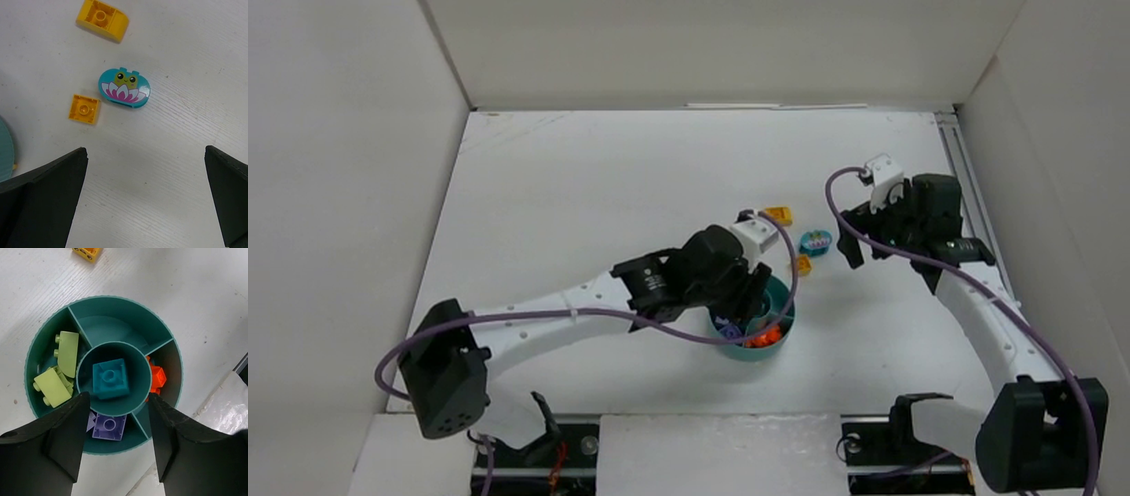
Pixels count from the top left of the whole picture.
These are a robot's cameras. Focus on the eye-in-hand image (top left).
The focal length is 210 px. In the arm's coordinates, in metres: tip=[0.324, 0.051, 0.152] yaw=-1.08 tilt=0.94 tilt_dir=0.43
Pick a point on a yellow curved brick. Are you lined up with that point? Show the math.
Yellow curved brick: pixel (102, 19)
Going straight down, the gripper lands at: (142, 146)
Error right in the image: about -0.049 m
Error up in the image: about 0.159 m
Image right, in the arm's axes = (cos(yaw), sin(yaw)) = (cos(-1.08), sin(-1.08)) = (0.471, -0.882)
Image up, in the arm's axes = (-sin(yaw), cos(yaw)) = (0.882, 0.471)
Move = error right * image right + error up * image up = -0.049 * (0.471, -0.882) + 0.159 * (0.882, 0.471) = (0.117, 0.118) m
Goal = tip + move = (0.324, 0.051) + (0.117, 0.118) = (0.441, 0.169) m
Distance to move = sqrt(0.117^2 + 0.118^2) = 0.166 m
Lined up (within 0.02 m)? 0.166 >= 0.02, so no
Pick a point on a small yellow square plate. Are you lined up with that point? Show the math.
Small yellow square plate: pixel (84, 109)
Going straight down, the gripper lands at: (142, 146)
Error right in the image: about -0.073 m
Error up in the image: about 0.048 m
Image right, in the arm's axes = (cos(yaw), sin(yaw)) = (cos(-1.08), sin(-1.08)) = (0.471, -0.882)
Image up, in the arm's axes = (-sin(yaw), cos(yaw)) = (0.882, 0.471)
Move = error right * image right + error up * image up = -0.073 * (0.471, -0.882) + 0.048 * (0.882, 0.471) = (0.008, 0.087) m
Goal = tip + move = (0.324, 0.051) + (0.008, 0.087) = (0.332, 0.138) m
Distance to move = sqrt(0.008^2 + 0.087^2) = 0.087 m
Lined up (within 0.02 m)? 0.087 >= 0.02, so no
